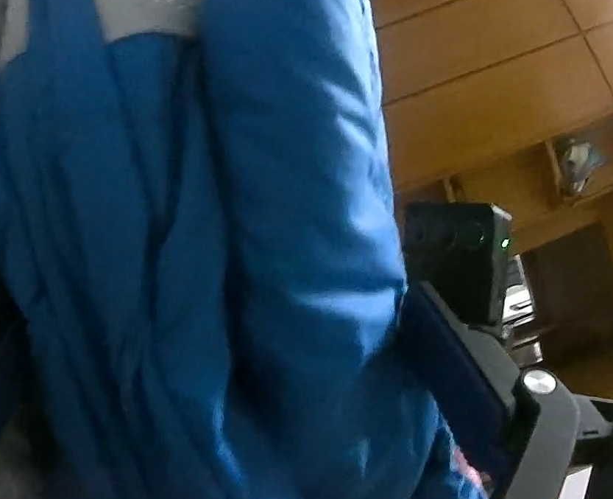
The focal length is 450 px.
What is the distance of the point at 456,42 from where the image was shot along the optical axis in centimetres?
182.0

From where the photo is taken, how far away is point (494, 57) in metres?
1.77

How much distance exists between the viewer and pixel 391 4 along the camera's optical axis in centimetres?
190.6

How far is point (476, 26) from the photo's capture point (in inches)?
70.53

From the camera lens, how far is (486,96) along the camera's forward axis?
5.838ft

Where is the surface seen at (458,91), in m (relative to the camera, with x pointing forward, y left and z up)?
(1.816, -0.688, 0.655)

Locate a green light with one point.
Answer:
[505,243]

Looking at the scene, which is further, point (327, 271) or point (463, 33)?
point (463, 33)

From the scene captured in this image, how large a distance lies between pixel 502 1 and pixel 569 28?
353mm

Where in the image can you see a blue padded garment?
(196,215)

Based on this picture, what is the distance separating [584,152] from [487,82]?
0.56 meters

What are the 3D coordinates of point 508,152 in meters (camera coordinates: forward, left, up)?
(1.753, -0.866, 0.366)

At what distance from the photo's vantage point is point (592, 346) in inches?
101.58

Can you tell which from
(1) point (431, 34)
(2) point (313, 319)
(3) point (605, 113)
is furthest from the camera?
(1) point (431, 34)

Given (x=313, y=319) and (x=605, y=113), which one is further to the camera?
(x=605, y=113)

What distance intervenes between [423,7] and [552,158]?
2.995 ft

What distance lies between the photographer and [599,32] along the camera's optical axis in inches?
63.65

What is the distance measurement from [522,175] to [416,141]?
0.55 m

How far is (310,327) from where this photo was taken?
3.61 inches
